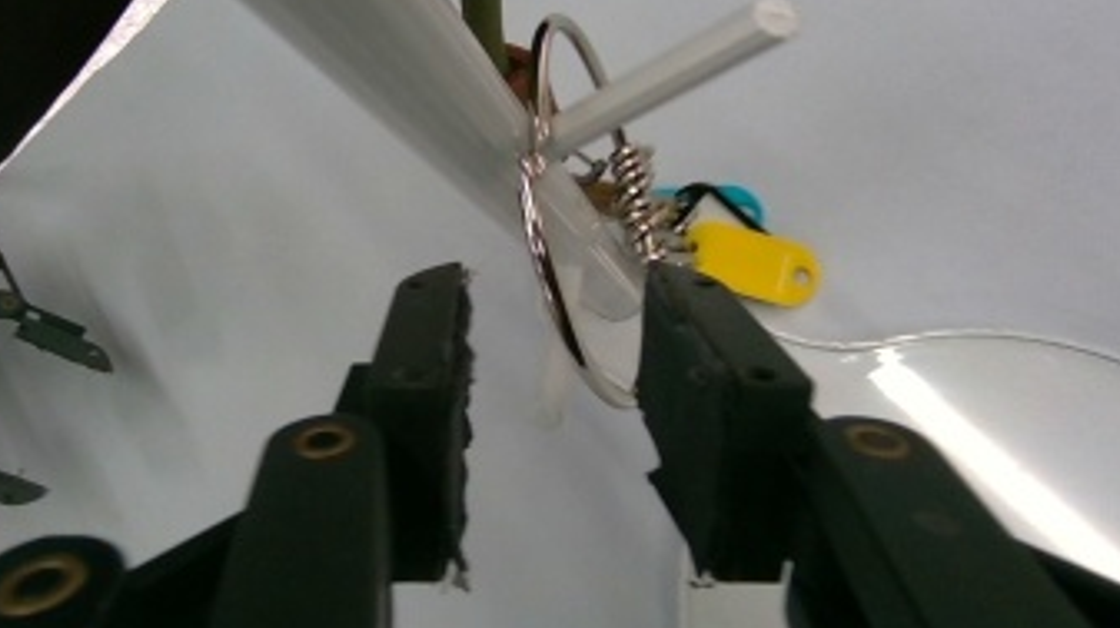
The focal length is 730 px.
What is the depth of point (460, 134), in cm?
11.7
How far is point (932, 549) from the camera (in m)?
0.055
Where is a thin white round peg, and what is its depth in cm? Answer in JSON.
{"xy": [672, 54], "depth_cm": 10.9}
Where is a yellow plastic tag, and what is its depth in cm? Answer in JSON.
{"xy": [759, 264], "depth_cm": 24.0}
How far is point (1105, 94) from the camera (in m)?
0.224
